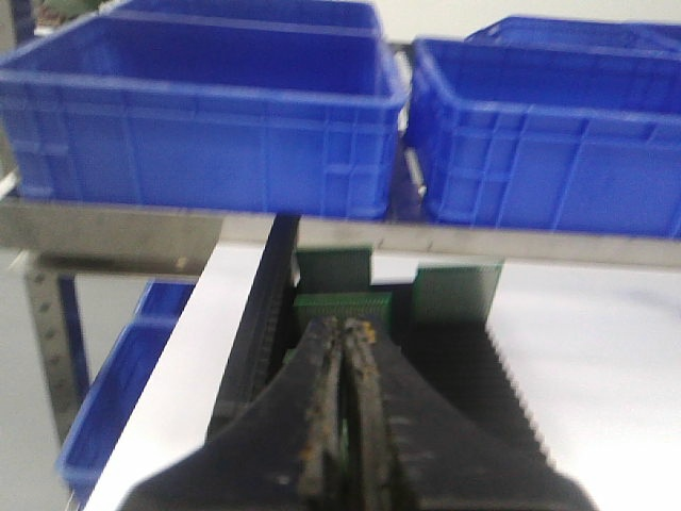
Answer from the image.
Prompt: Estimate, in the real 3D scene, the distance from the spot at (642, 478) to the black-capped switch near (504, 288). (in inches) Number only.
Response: Not visible.

Prompt: How much distance separates the camera from the spot at (168, 23)? (in inches) Number only.
Response: 30.2

Prompt: Point to the black rack.
Response: (457, 351)

Prompt: Answer this for the image: the spot at (650, 205) closer to the camera than the spot at (260, 413)?
Response: No.

